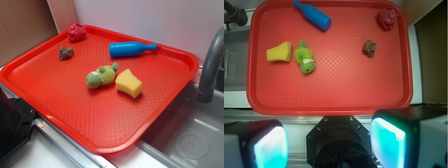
Query: How far is point <309, 61> from me, looking through this camera, in centimetres? Return JSON.
Result: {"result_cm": 26.3}
Query: please estimate depth for the green plush toy at <305, 58>
Answer in centimetres. Return JSON.
Result: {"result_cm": 26.2}
Query: What's the depth to the yellow sponge at <279, 51>, in centimetres? Return JSON.
Result: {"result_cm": 27.8}
Query: how far away is the blue bottle at <312, 15> from point <243, 99>
Answer in centimetres. Return JSON.
Result: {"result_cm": 28.1}
Query: Along the viewing direction, how far away is the red paper at <386, 17>, in centimetres? Return JSON.
Result: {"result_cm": 26.9}
